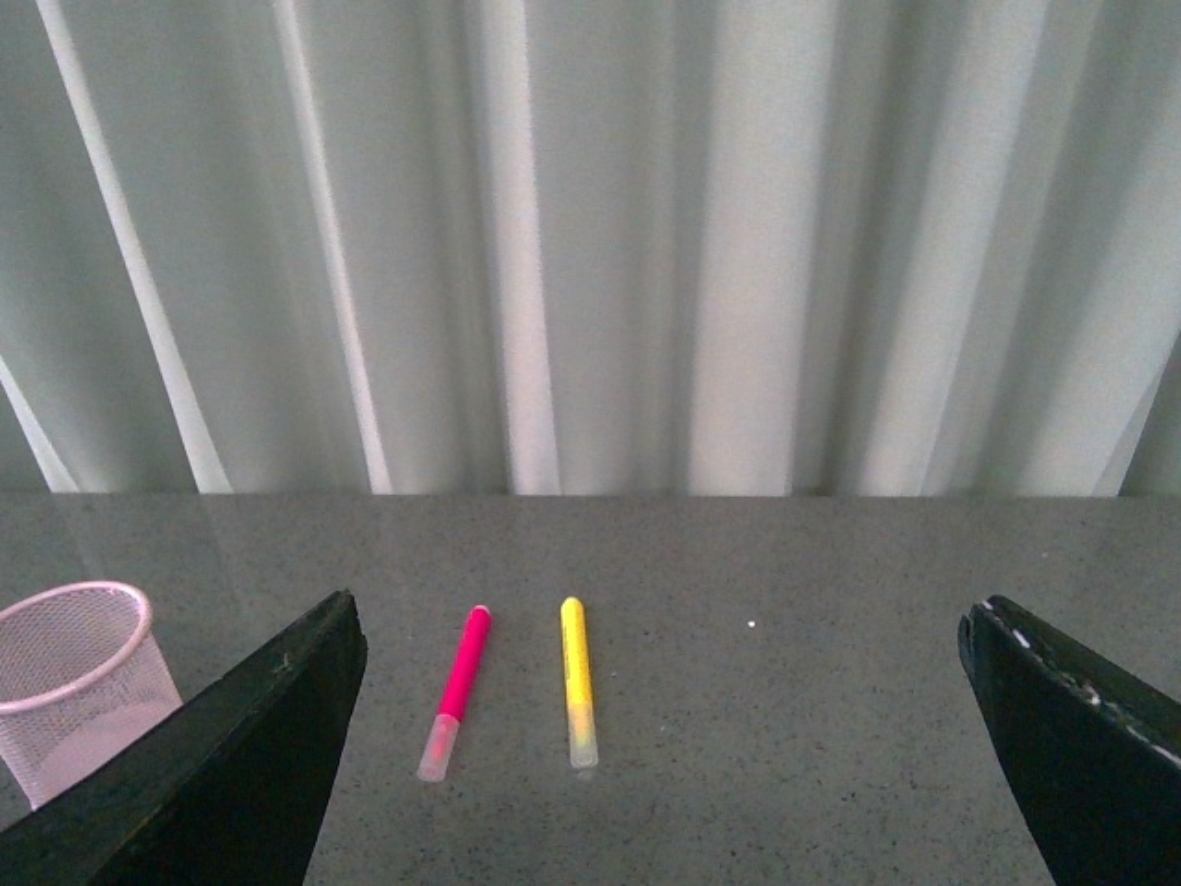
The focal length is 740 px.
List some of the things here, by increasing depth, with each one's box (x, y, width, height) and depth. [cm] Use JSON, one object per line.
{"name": "pink mesh basket", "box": [0, 581, 181, 227], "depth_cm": 39.0}
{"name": "pink marker", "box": [417, 605, 74, 178], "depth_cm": 42.0}
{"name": "yellow marker", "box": [561, 598, 37, 172], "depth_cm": 43.1}

